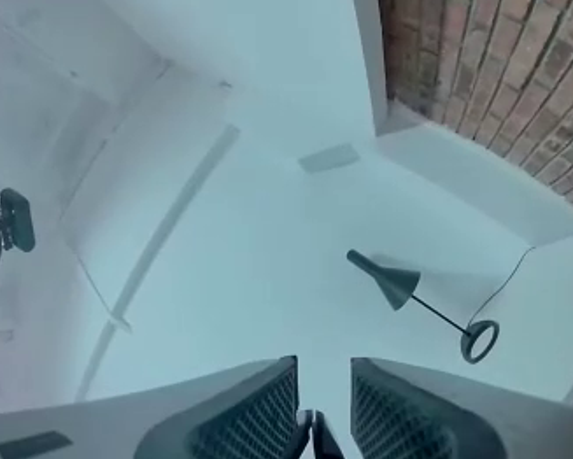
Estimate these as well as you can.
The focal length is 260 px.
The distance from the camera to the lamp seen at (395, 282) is 26 inches.
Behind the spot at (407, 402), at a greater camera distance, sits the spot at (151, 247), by 47 inches.
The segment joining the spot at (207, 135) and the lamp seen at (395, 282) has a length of 42 inches.
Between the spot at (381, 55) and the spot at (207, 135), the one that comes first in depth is the spot at (381, 55).
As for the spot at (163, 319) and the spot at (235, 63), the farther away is the spot at (163, 319).
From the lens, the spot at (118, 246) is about 52 inches away.
